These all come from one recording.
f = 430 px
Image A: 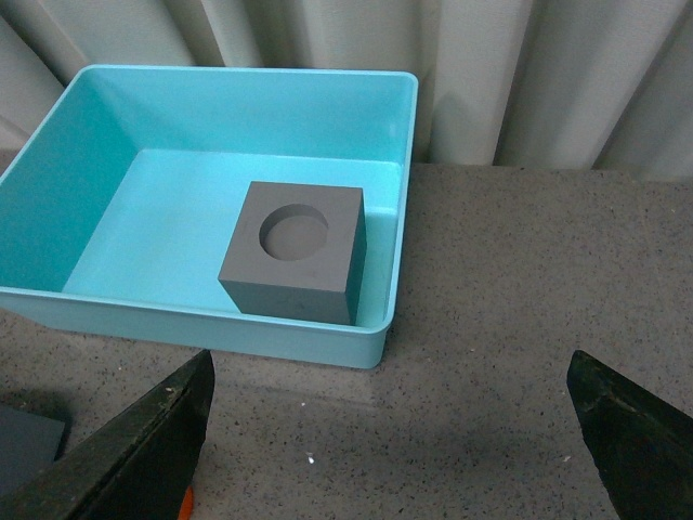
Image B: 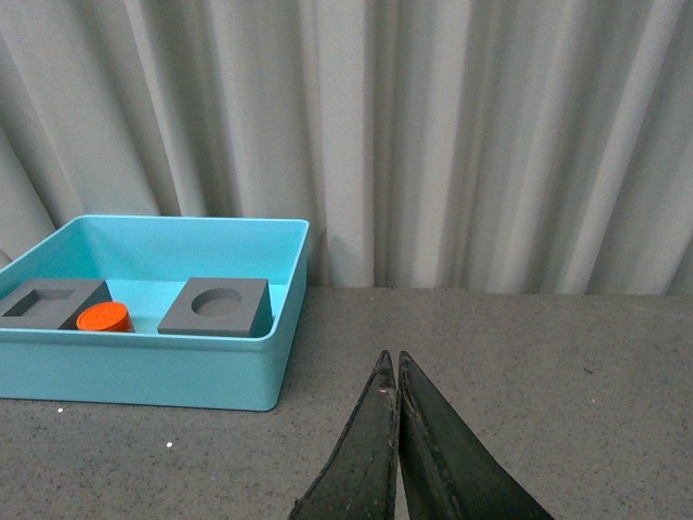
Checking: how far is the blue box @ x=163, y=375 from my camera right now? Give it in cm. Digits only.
39.6
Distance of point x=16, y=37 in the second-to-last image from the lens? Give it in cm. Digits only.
39.1
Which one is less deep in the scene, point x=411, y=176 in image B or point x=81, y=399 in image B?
point x=81, y=399 in image B
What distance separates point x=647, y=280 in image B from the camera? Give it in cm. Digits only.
60.7
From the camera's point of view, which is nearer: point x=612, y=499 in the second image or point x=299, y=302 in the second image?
point x=612, y=499 in the second image
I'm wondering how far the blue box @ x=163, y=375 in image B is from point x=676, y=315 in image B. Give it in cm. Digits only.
61.9
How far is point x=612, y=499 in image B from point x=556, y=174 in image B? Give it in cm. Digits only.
37.0
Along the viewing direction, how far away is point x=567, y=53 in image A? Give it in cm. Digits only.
36.4
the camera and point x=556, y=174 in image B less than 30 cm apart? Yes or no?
no
